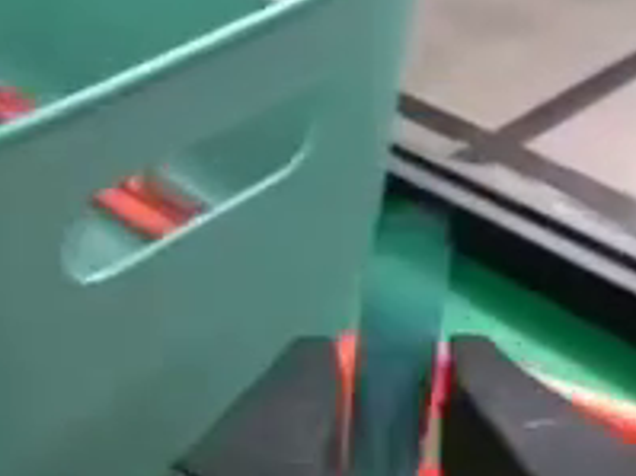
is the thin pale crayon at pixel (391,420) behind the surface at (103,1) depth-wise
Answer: No.
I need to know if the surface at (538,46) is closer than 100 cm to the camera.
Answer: No.
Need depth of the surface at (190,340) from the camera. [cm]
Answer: Somewhere near 22.1 cm.
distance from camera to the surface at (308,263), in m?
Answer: It's 0.238 m away.
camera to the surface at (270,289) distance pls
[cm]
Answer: Its depth is about 23.2 cm.
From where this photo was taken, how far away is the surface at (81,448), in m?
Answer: Approximately 0.215 m.
